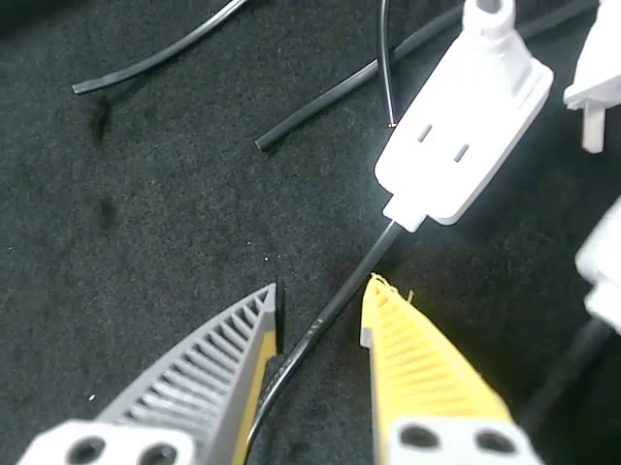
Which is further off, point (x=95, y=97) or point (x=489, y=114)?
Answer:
point (x=95, y=97)
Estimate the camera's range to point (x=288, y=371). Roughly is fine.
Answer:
149 millimeters
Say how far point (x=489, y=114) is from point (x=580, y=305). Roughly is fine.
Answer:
60 millimeters
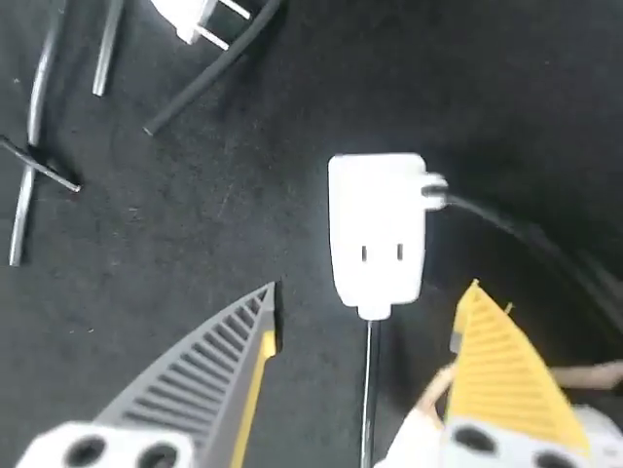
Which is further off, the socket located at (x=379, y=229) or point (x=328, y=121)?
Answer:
point (x=328, y=121)
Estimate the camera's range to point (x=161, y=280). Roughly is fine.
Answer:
189 millimeters
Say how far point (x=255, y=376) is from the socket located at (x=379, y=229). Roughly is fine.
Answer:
60 millimeters
